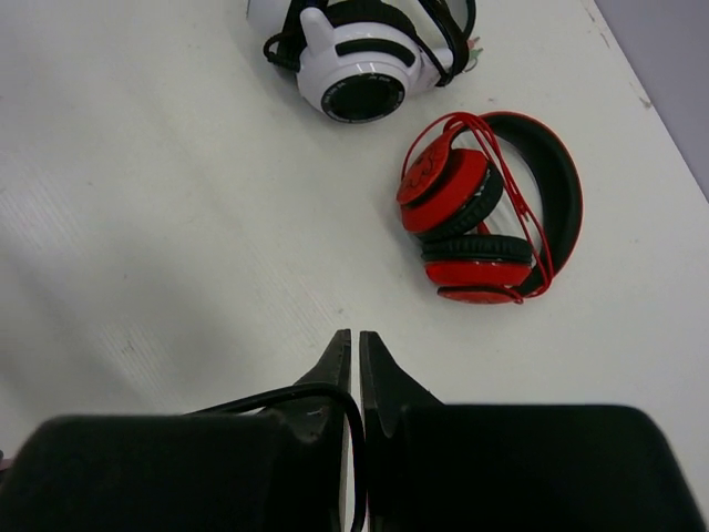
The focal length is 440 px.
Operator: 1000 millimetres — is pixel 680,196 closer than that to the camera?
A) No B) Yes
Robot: B)
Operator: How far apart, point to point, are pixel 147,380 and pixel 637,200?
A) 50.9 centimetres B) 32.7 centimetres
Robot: A)
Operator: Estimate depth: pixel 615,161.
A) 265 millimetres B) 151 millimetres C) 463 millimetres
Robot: C)
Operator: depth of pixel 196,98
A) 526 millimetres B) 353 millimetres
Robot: B)
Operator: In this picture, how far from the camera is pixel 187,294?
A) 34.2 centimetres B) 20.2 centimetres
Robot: A)
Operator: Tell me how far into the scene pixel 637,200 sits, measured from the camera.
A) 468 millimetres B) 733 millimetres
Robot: A)
